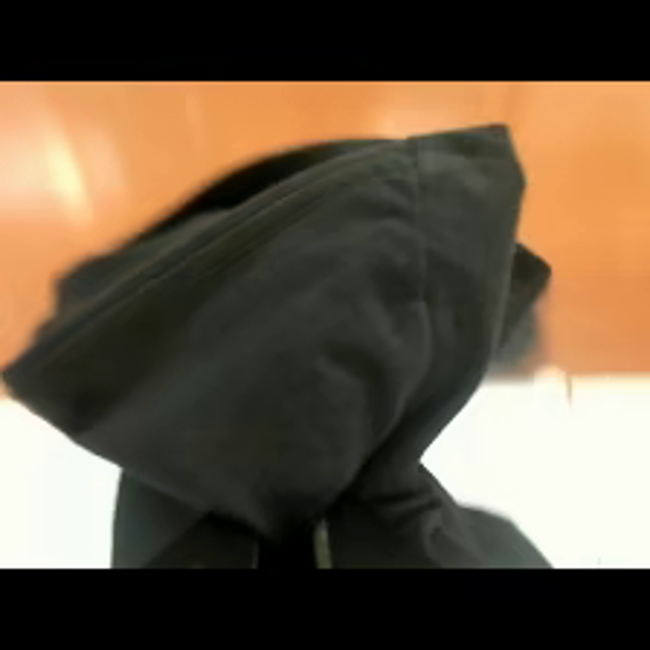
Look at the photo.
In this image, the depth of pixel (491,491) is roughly 571 mm.
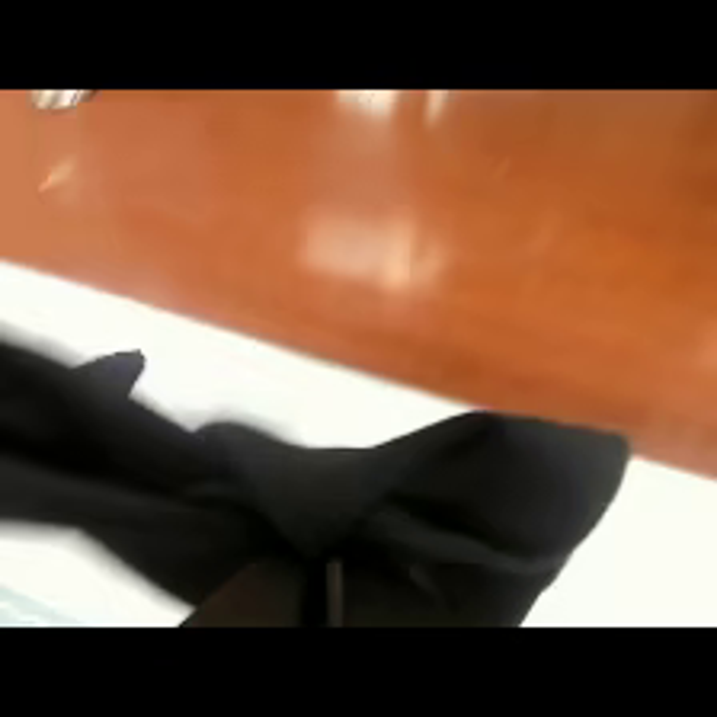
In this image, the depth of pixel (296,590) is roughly 153 mm.
